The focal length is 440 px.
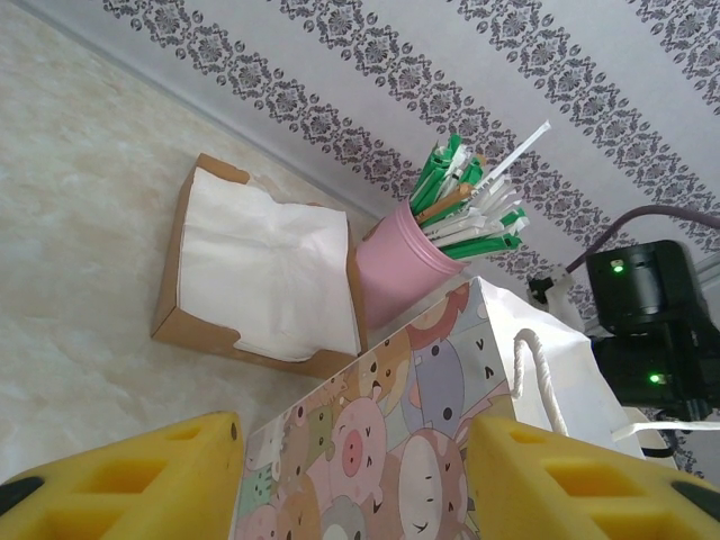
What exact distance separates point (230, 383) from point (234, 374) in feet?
0.035

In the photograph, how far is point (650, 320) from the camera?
32.8 cm

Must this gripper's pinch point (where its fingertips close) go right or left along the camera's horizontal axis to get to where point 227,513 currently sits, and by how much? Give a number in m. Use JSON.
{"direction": "left", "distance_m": 0.026}

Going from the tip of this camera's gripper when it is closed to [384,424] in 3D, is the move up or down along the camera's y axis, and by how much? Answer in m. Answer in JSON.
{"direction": "down", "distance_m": 0.050}

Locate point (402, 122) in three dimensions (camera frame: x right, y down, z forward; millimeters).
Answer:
(74, -227, 660)

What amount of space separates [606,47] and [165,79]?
598 mm

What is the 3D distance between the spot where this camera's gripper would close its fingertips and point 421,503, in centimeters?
13.2

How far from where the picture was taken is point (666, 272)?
0.326 metres

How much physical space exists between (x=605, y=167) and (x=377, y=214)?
378mm

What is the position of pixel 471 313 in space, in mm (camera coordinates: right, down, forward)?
(60, 20, 223)

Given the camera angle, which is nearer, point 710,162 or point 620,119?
point 620,119

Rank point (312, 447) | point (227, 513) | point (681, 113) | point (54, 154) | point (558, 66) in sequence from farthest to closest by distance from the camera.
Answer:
1. point (681, 113)
2. point (558, 66)
3. point (54, 154)
4. point (312, 447)
5. point (227, 513)

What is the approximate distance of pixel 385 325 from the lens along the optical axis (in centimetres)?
58.7

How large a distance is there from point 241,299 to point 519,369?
284mm

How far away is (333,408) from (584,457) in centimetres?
24.0

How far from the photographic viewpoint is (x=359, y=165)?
713 millimetres

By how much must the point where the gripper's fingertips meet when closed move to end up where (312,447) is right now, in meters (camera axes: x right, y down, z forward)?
(-0.028, 0.084, 0.208)

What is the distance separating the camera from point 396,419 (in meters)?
0.239

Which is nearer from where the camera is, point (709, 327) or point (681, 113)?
point (709, 327)

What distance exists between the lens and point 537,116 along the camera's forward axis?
65.1 centimetres

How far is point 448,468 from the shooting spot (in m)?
0.197

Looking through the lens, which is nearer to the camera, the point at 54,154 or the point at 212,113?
the point at 54,154

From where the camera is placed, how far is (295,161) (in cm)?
70.7

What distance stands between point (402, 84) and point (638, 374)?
0.471 meters

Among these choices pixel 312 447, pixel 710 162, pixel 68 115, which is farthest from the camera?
pixel 710 162

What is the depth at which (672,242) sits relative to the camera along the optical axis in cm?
32.7

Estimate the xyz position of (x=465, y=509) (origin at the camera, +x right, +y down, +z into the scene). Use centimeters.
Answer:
(4.7, 9.7, 18.2)
